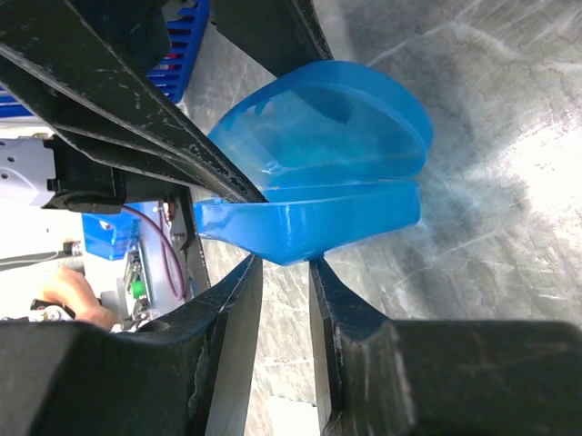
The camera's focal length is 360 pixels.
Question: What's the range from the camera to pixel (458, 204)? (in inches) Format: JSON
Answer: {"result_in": 5.3}

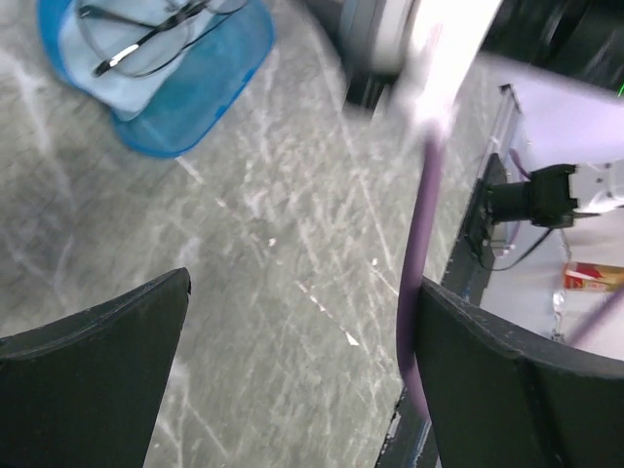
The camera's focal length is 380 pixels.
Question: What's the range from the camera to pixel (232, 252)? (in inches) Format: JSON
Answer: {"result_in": 11.5}

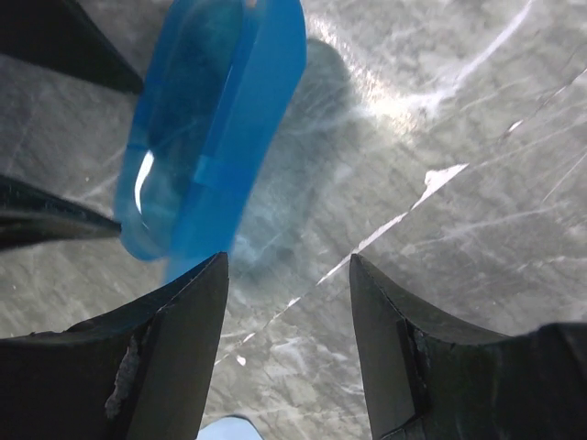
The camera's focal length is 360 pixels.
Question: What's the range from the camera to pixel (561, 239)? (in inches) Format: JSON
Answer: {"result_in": 6.5}

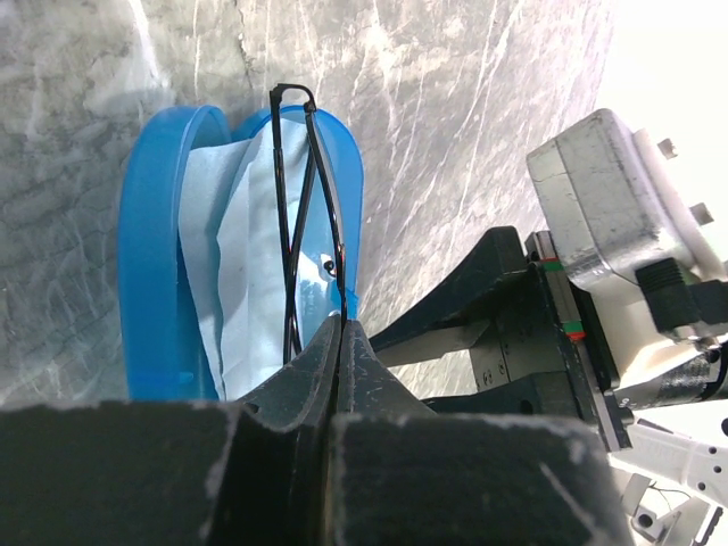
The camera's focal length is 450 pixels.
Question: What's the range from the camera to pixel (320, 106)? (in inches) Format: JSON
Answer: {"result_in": 7.5}

